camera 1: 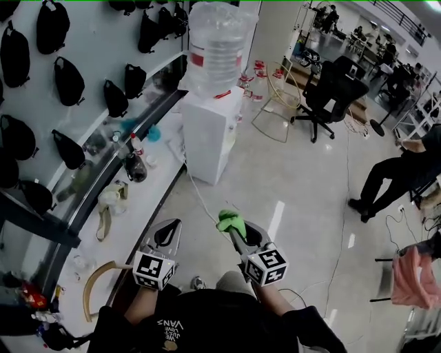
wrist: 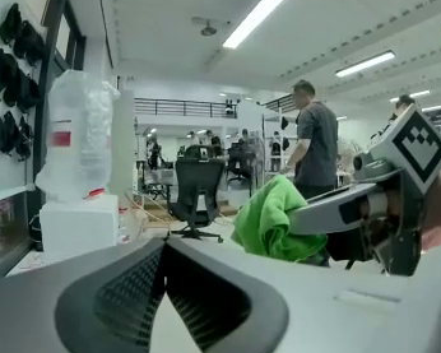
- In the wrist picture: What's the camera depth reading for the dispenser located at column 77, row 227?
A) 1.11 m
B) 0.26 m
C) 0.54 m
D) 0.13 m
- C)
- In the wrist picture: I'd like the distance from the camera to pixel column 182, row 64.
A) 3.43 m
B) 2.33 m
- A)
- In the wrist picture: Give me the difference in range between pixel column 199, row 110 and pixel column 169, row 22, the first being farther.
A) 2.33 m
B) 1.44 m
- A)
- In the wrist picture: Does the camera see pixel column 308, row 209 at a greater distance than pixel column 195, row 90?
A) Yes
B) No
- B)
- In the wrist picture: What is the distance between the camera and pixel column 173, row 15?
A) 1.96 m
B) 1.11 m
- A)
